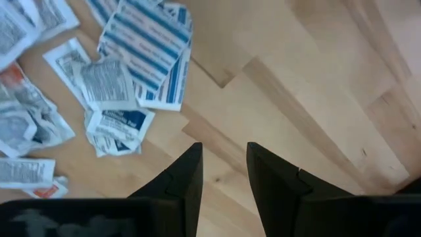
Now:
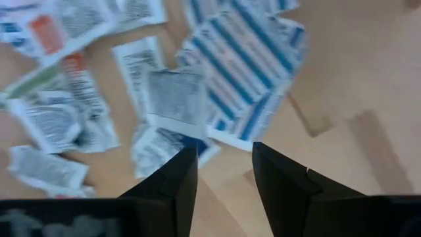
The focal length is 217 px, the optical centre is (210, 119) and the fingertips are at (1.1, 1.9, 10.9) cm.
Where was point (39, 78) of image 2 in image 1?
out of view
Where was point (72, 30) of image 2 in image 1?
[0, 47]
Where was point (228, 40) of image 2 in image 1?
[133, 28]
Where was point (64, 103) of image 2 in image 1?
[14, 110]
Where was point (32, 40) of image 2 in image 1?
out of view
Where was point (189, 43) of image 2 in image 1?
[103, 37]
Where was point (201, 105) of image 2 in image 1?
[129, 84]
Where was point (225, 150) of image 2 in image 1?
[159, 114]
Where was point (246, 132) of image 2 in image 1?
[170, 96]
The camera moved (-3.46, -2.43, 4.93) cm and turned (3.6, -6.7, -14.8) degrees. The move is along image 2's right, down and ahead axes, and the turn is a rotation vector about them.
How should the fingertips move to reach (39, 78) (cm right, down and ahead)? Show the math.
In image 1: out of view, so can't triangulate
Depth by eye: about 15.4 cm
Right of the camera: about -12.4 cm
Down from the camera: about -3.0 cm
Offset = (right, down, depth) - fingertips = (-12.4, -3.0, 15.4) - (1.1, 1.9, 10.9) = (-13.5, -4.9, 4.5) cm
Would closing now pinch that exact spot? no
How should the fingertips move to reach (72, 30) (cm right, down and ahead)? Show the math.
In image 1: (0, 47)
Lens distortion: small
Corrected for the turn = (0, 47) rotated by (-3.6, 6.7, 14.8) degrees = (68, 25)
Disparity in y = 25 - 30 = -5 px, too small to triangulate
Depth by eye: about 13.4 cm
Right of the camera = (x - centre x) * depth / focal length = (72 - 210) * 13.4 / 217 = -8.5 cm
Down from the camera = (y - centre y) * depth / focal length = (30 - 119) * 13.4 / 217 = -5.5 cm
Offset = (right, down, depth) - fingertips = (-8.5, -5.5, 13.4) - (1.1, 1.9, 10.9) = (-9.6, -7.4, 2.5) cm
Would closing now pinch that exact spot? no
